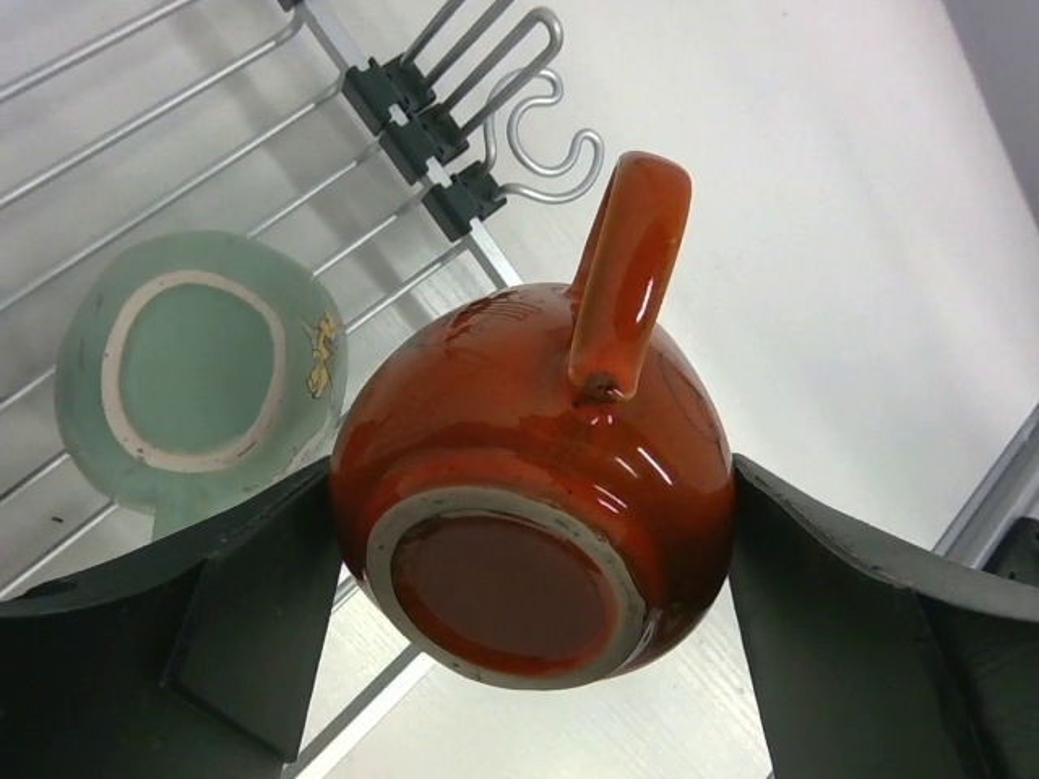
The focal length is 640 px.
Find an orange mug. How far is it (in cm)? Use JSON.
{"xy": [531, 463], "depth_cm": 9.7}
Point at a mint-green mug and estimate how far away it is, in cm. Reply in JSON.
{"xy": [200, 380], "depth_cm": 15.6}
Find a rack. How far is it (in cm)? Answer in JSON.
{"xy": [413, 138], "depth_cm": 21.0}
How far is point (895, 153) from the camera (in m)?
0.408
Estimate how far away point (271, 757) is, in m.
0.104
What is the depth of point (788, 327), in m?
0.374
